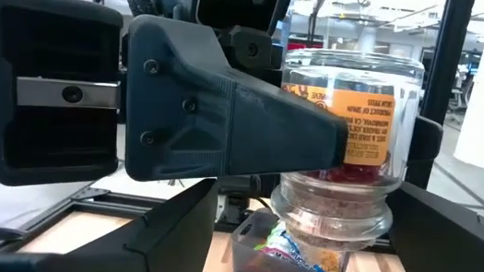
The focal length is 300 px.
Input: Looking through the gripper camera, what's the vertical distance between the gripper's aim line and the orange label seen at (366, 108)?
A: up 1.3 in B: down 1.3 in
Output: A
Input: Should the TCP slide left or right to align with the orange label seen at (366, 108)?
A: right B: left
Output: A
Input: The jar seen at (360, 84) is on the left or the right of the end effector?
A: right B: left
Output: A
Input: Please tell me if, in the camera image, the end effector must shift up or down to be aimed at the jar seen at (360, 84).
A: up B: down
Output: A
